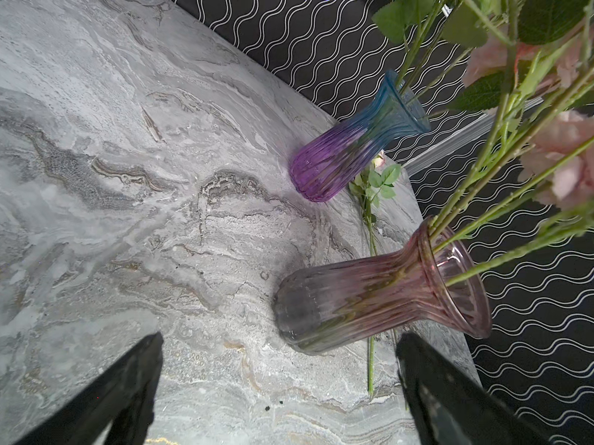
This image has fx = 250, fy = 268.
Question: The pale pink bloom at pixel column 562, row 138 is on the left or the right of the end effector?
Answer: Right

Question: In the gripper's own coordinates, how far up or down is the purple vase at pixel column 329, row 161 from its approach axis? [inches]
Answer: Down by 1.2 in

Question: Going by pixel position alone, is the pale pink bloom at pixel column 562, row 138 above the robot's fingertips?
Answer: Yes

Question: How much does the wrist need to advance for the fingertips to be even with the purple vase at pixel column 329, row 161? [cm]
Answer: 34.5 cm

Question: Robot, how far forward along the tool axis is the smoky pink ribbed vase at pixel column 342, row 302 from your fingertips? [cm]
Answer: 13.1 cm

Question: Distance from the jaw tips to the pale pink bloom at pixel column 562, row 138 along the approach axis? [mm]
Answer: 118 mm

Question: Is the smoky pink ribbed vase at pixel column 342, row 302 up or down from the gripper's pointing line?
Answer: Down

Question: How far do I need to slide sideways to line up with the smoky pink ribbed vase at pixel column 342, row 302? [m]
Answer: Right by 0.061 m

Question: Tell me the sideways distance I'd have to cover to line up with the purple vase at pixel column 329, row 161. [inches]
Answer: Right by 3.0 in

